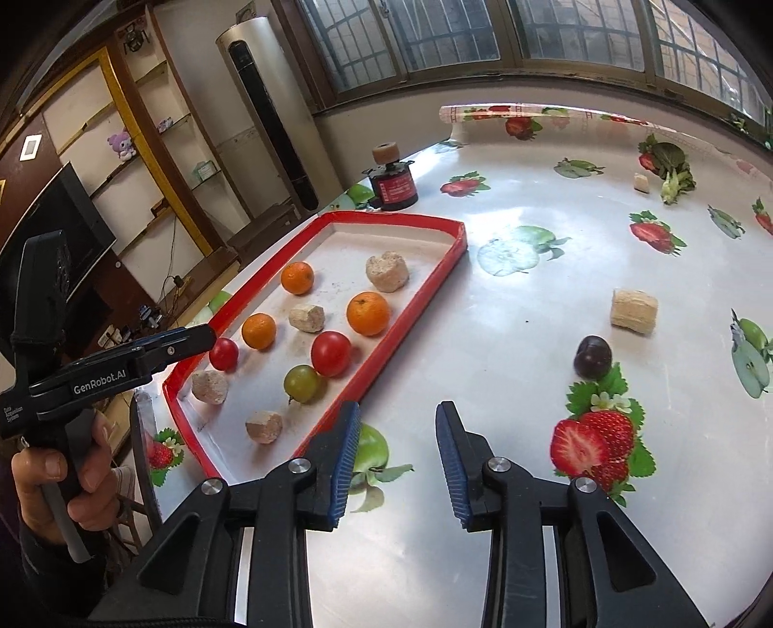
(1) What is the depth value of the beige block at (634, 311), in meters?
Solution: 0.158
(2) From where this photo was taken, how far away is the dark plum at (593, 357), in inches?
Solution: 6.0
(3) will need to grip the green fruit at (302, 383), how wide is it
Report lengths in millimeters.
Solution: 26
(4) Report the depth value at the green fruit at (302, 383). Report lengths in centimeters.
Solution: 20.5
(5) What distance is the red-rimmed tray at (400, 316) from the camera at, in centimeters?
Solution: 20.8
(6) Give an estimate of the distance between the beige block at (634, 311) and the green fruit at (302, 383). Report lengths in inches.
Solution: 9.6
